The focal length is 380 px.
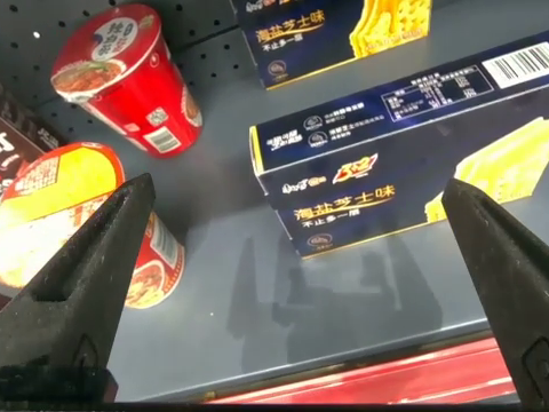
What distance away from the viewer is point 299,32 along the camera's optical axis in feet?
1.07

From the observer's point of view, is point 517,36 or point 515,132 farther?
point 517,36

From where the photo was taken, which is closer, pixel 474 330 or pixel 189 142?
pixel 474 330

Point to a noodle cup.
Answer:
(74, 229)

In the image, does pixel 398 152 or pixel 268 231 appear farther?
pixel 268 231

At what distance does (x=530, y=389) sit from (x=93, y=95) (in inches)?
11.55

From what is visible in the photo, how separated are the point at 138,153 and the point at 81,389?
1.099 ft

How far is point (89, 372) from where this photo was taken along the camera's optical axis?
0.252 feet

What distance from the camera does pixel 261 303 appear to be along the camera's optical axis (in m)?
0.27

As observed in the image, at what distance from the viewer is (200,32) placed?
1.148 feet

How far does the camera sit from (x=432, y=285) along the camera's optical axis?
24.2 cm

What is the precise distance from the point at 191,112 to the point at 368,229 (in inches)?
7.83

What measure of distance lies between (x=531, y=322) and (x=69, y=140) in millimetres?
452

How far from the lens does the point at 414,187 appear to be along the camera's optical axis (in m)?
0.22

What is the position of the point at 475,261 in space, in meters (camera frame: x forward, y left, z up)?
(0.106, -0.057, -0.016)

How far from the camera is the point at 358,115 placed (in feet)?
0.63

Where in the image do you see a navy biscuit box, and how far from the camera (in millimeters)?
[419,136], 183 millimeters

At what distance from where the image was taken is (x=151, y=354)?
270 millimetres

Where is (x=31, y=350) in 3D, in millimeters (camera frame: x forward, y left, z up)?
(66, 44, -26)
